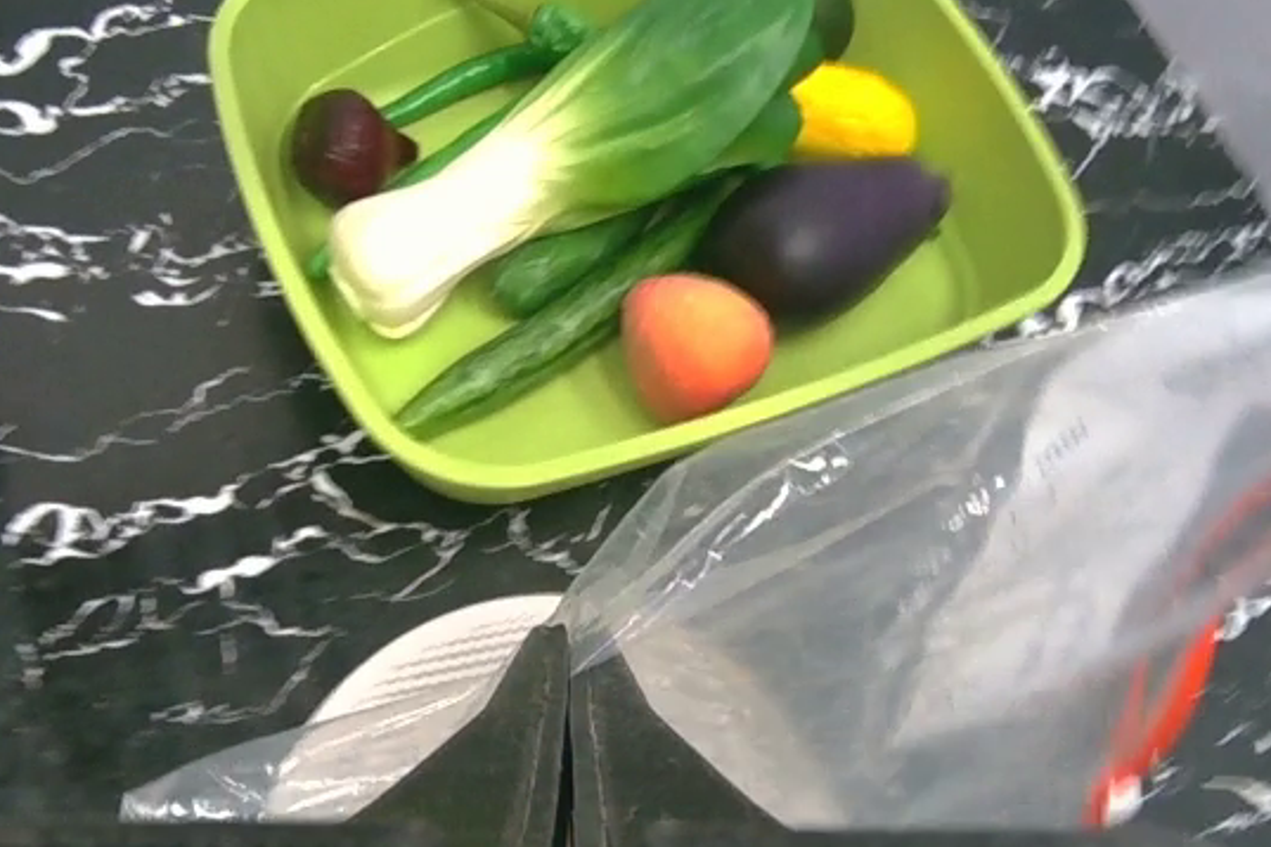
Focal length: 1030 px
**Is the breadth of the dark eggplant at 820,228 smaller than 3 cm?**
nope

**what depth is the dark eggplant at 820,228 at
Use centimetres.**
Roughly 45.3 cm from the viewpoint.

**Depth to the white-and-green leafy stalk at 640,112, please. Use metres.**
Maybe 0.431 m.

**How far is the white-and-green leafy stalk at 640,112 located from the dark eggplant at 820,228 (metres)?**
Straight line: 0.094 m.

